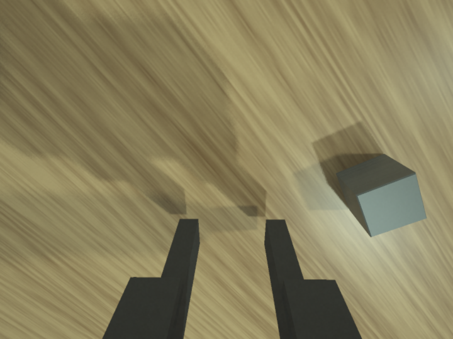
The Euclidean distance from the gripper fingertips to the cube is 9 centimetres.
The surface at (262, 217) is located 3 centimetres from the end effector's fingertips.
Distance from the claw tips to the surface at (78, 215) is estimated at 11 centimetres.
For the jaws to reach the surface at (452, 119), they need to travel 12 centimetres right, 7 centimetres up and 2 centimetres forward.
